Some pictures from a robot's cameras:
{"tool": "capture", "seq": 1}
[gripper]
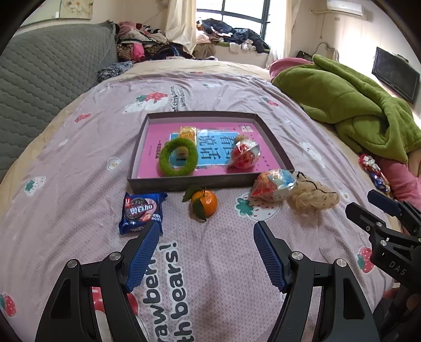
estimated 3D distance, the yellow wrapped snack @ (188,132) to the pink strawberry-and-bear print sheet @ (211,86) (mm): 395
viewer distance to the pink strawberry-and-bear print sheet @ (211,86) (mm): 596
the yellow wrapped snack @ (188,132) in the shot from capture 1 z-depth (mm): 329
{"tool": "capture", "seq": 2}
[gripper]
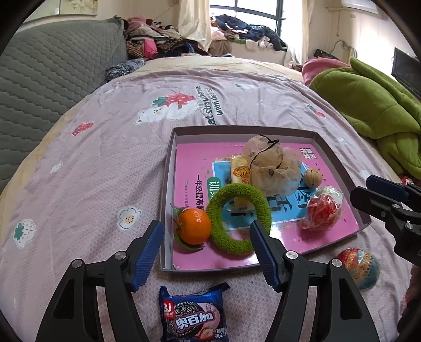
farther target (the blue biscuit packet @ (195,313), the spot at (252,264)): spot at (252,264)
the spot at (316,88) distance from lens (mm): 517
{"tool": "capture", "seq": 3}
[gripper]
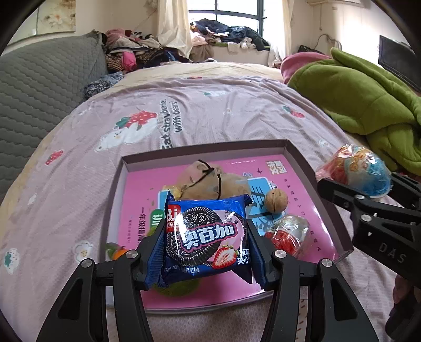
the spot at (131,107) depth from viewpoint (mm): 432
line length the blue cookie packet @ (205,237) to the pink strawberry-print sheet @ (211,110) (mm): 369
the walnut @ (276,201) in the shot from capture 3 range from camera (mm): 190
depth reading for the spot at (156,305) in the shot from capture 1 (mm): 139
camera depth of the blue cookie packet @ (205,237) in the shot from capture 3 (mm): 96
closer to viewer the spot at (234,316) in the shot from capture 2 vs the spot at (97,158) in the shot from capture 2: spot at (234,316) in the shot from capture 2
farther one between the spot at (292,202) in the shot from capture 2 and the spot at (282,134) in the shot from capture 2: spot at (282,134) in the shot from capture 2
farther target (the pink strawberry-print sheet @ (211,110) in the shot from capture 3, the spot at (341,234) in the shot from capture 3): pink strawberry-print sheet @ (211,110) in the shot from capture 3
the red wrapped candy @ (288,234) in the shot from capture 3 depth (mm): 134
